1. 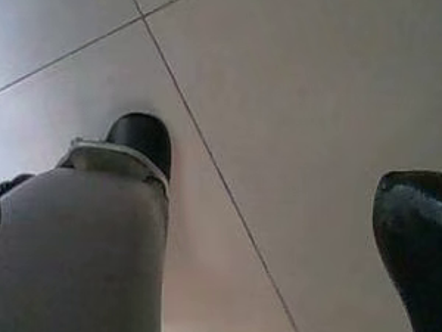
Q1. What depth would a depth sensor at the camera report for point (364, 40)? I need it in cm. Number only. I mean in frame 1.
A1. 59

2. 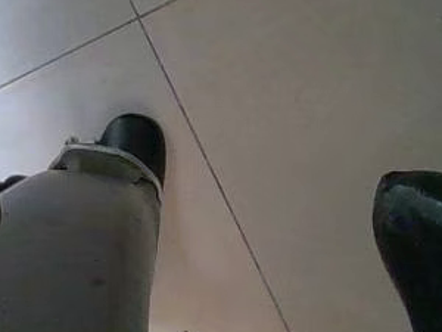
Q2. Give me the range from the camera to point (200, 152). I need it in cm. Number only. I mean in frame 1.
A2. 60

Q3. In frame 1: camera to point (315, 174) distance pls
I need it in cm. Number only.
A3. 61

